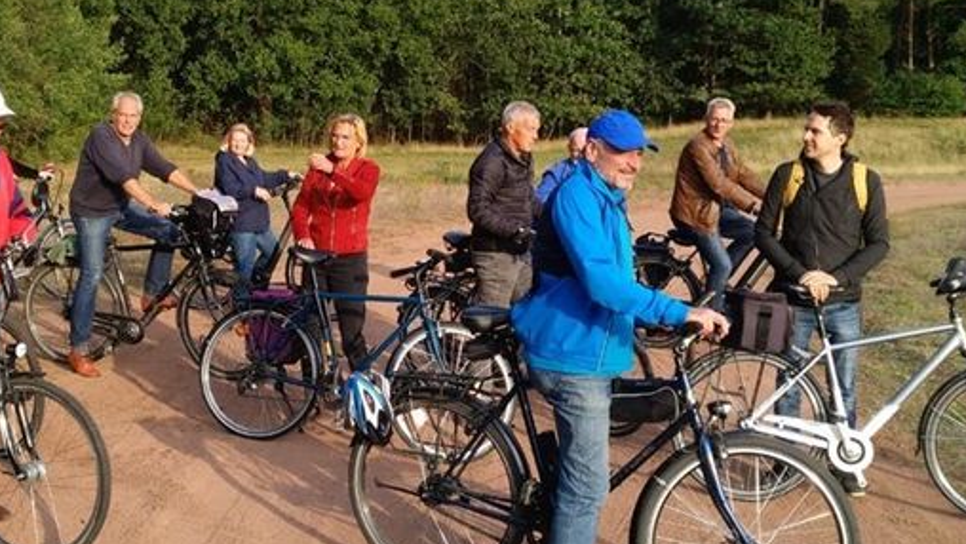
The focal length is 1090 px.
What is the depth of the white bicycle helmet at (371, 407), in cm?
427.7
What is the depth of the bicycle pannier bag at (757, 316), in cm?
469.1
